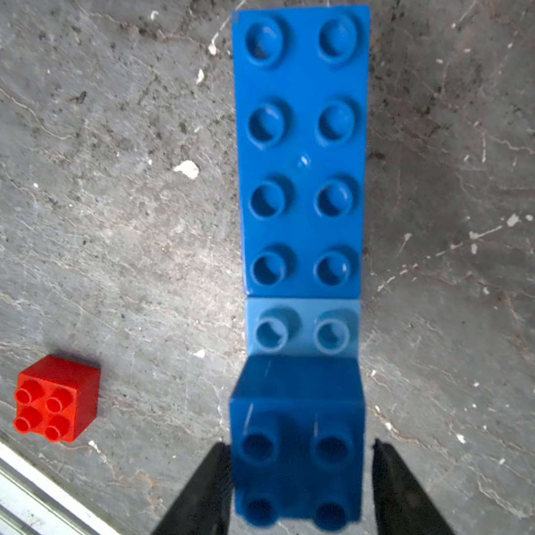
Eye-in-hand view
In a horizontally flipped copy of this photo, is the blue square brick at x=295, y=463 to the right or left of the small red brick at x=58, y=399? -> left
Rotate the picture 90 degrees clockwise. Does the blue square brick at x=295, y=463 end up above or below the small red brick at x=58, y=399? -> below
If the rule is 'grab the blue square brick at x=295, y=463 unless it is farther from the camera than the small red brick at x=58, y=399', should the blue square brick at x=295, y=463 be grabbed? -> yes
